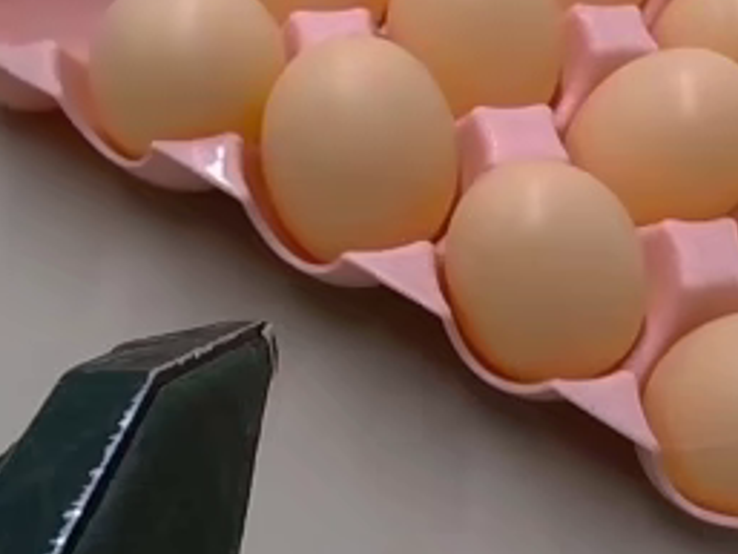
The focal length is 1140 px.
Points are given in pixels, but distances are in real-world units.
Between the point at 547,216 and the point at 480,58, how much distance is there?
54 mm

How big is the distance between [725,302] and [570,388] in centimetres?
4.3

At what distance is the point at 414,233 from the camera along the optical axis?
22.9cm

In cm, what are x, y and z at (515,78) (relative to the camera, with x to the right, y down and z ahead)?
(3.3, -4.4, 25.0)

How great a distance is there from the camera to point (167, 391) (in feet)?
0.25

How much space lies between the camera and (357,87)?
22.3cm

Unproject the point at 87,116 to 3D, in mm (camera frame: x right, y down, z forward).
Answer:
(-55, -32, 240)

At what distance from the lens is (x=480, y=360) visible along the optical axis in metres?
0.22

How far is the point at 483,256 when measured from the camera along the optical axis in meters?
0.21

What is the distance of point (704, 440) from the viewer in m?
0.20

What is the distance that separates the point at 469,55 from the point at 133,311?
88mm

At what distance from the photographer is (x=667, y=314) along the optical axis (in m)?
0.22

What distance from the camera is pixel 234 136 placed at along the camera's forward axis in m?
0.23

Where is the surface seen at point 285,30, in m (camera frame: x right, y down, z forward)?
(-0.017, -0.054, 0.256)

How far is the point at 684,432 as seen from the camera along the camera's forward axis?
20.1 cm
